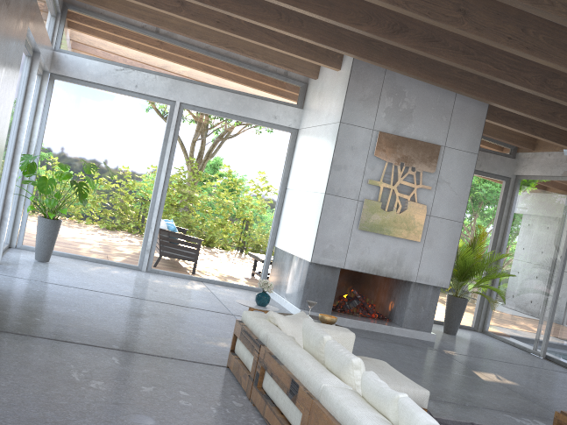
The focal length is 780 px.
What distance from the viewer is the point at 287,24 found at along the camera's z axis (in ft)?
31.3

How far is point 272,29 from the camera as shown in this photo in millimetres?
9613

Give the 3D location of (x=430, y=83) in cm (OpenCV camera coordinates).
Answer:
(189, -166, 1015)

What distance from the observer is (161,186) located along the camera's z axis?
11962 millimetres

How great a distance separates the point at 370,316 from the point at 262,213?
8.23 ft

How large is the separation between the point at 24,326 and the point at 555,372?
7116mm

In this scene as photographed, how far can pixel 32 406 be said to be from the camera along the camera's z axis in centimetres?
447

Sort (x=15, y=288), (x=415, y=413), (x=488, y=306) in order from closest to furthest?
(x=415, y=413) < (x=15, y=288) < (x=488, y=306)

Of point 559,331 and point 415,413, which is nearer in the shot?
point 415,413

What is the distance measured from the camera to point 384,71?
34.5 ft

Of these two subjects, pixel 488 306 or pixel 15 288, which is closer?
pixel 15 288

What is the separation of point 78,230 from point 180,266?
1670mm

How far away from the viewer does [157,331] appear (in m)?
7.46

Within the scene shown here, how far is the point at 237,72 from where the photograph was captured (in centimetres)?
1220

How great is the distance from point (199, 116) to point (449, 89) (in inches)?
155

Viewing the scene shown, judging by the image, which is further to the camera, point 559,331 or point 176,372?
point 559,331

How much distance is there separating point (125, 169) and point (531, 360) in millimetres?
6588

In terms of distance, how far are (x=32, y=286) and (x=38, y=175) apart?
2.70 metres

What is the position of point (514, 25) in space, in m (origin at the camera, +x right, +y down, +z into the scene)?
(2.24, -1.81, 7.69)

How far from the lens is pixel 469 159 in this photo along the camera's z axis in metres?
10.9

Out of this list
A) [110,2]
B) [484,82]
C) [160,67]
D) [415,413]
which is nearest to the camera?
[415,413]

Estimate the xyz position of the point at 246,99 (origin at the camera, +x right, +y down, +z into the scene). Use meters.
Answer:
(-0.58, -1.77, 12.20)

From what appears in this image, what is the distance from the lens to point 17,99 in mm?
9155
